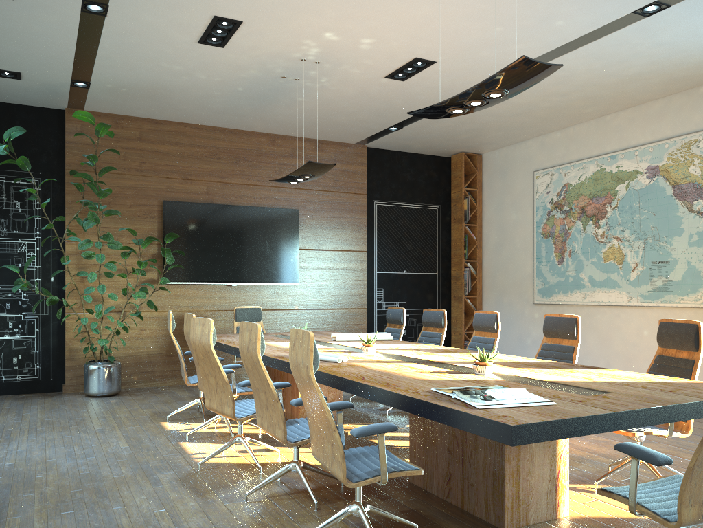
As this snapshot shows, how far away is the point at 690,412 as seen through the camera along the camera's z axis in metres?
2.83

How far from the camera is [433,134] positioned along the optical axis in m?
9.28

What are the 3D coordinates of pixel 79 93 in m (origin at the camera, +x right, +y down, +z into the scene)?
(-3.30, -2.41, 7.37)

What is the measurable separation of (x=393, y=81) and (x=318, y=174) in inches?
60.9

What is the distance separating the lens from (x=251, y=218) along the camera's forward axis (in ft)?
29.6

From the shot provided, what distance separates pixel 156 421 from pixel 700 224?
6462 mm

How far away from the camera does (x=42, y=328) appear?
26.0 ft

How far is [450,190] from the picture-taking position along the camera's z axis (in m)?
10.9

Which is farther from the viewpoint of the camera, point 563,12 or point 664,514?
point 563,12

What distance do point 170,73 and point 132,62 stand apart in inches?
17.3

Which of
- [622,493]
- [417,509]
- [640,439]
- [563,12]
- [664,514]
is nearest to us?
[664,514]

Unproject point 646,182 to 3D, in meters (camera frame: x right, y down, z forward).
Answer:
(3.74, -1.39, 7.71)

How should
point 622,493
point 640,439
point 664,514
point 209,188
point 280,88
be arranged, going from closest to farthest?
point 664,514 < point 622,493 < point 640,439 < point 280,88 < point 209,188

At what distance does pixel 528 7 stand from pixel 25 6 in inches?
167

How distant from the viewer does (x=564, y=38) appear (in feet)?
18.9

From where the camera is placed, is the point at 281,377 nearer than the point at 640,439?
No

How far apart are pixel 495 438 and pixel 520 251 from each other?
774cm

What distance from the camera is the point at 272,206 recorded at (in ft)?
30.3

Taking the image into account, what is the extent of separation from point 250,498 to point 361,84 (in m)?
4.96

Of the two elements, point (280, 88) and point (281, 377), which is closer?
point (281, 377)

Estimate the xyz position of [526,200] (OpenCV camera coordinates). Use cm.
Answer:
(278, -145, 964)

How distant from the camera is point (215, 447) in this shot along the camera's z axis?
203 inches

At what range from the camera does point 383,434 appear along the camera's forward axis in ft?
9.47
